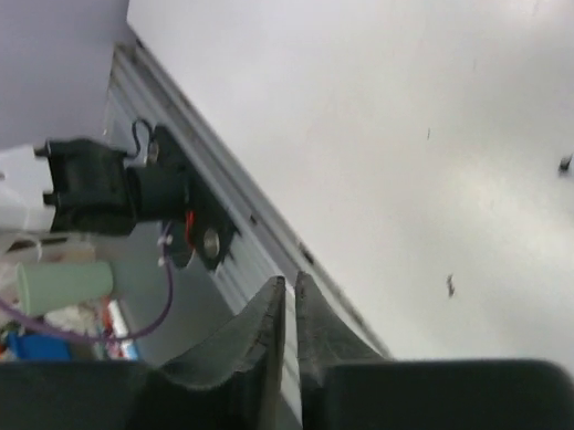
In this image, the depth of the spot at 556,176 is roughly 203 mm.
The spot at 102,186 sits 412 mm from the camera.
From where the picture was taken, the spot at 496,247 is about 229 mm away.
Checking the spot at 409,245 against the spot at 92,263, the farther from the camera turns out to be the spot at 92,263.
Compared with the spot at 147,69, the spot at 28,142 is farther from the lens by 99 mm.
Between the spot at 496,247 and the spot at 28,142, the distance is 698 mm.
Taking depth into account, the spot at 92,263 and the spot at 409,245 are 586 mm apart.
